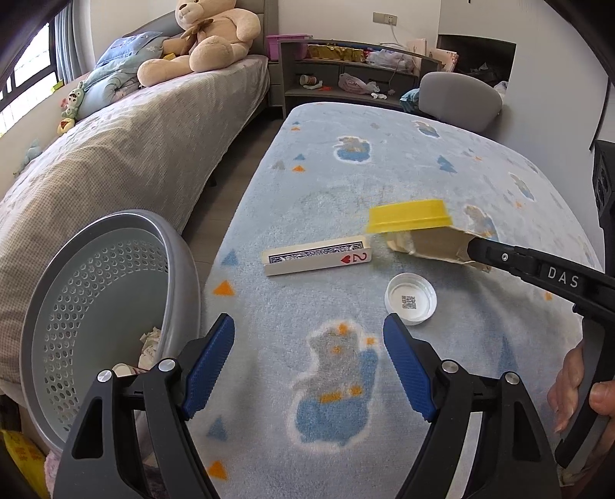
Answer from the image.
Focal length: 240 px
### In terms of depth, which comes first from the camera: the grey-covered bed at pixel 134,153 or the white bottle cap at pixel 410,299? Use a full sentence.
Between the grey-covered bed at pixel 134,153 and the white bottle cap at pixel 410,299, the one that comes first in depth is the white bottle cap.

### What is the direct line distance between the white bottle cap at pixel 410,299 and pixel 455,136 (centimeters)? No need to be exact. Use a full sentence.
A straight line from the white bottle cap at pixel 410,299 to pixel 455,136 would be 45 cm long.

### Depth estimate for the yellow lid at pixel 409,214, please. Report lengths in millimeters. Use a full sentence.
The z-distance from the camera to the yellow lid at pixel 409,214 is 150 mm.

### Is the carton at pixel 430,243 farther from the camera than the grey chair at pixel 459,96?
No.

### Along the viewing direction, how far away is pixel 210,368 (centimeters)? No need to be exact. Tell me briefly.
Pixel 210,368 is at a depth of 8 cm.

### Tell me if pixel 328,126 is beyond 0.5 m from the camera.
No.

